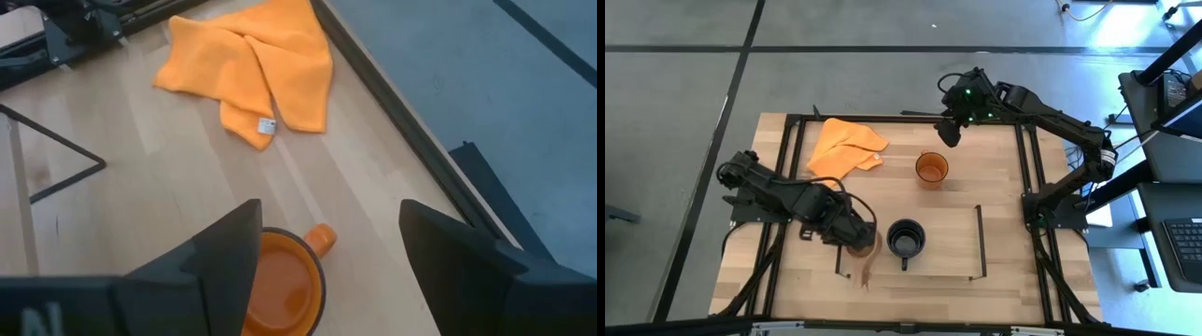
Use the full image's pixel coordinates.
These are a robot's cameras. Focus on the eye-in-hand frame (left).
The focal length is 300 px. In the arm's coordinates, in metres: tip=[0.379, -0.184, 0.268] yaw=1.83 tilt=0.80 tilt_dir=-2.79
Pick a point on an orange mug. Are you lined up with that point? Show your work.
Orange mug: pixel (284, 284)
Where the gripper would land if lowered vertically: (328, 281)
Error right in the image: about -0.050 m
Error up in the image: about -0.003 m
Image right, in the arm's axes = (cos(yaw), sin(yaw)) = (cos(1.83), sin(1.83)) = (-0.256, 0.967)
Image up, in the arm's axes = (-sin(yaw), cos(yaw)) = (-0.967, -0.256)
Move = error right * image right + error up * image up = -0.050 * (-0.256, 0.967) + (-0.003) * (-0.967, -0.256) = (0.016, -0.048) m
Target = tip + move = (0.379, -0.184) + (0.016, -0.048) = (0.395, -0.232) m
Length of the move = sqrt(0.016^2 + (-0.048)^2) = 0.051 m
Lined up (within 0.02 m)? 0.051 >= 0.02, so no
